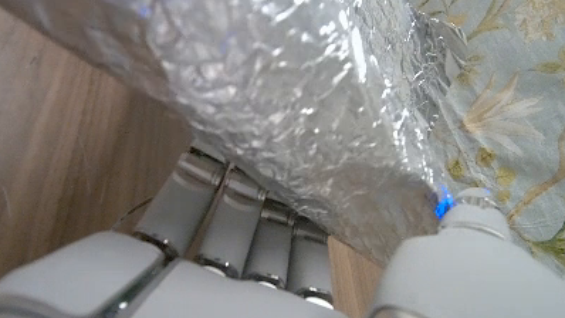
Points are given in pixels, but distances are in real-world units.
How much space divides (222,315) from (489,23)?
628mm

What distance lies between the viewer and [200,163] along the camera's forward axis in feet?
0.351

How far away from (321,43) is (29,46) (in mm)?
205

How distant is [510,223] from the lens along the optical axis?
432mm

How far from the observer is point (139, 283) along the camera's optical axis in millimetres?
68

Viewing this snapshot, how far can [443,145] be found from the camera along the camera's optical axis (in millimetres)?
532

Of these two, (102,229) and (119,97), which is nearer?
(102,229)

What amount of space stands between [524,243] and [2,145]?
0.547 m

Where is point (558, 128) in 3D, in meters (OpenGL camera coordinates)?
(0.373, 0.036, -0.429)

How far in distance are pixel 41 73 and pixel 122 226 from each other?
3.85 inches

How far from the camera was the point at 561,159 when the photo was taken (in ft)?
1.368

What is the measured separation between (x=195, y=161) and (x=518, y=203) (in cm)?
49.1

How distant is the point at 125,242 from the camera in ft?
0.249

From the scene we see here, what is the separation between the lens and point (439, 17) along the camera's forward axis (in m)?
0.605

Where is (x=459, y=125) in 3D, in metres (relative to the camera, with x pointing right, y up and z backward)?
(0.289, 0.048, -0.522)

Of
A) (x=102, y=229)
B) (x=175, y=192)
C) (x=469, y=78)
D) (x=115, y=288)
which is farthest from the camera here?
(x=469, y=78)

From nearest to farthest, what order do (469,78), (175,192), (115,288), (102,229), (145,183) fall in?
(115,288)
(175,192)
(102,229)
(145,183)
(469,78)

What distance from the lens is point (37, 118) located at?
0.186 m

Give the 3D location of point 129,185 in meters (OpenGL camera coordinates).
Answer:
(-0.101, -0.017, -0.212)

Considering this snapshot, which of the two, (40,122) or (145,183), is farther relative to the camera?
(145,183)

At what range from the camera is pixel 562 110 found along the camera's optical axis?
0.432 meters

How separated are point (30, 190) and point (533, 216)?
0.538 metres

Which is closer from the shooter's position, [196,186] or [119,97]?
[196,186]
